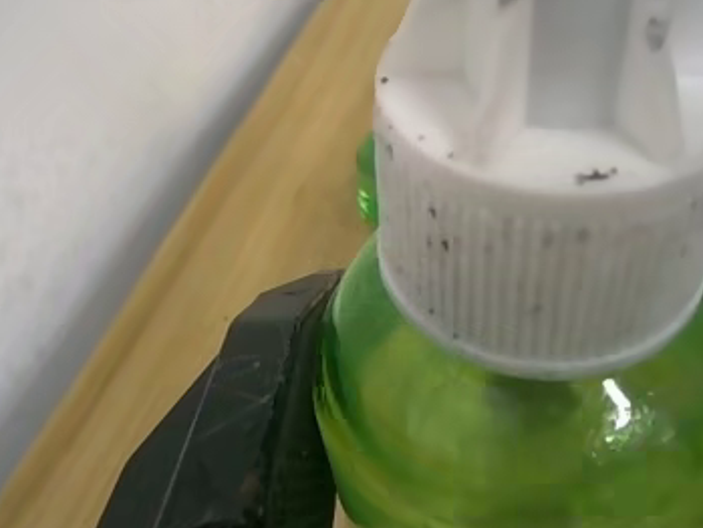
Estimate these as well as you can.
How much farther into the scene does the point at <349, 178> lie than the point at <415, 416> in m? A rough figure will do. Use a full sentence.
Along the optical axis, the point at <349, 178> is offset behind the point at <415, 416> by 0.29 m.
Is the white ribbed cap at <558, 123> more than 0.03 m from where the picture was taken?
yep
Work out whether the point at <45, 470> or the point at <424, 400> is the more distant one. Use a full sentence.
Seen from the camera, of the point at <45, 470> and the point at <424, 400> the further one is the point at <45, 470>.
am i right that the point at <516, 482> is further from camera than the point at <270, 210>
nope
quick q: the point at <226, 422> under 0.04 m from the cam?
nope
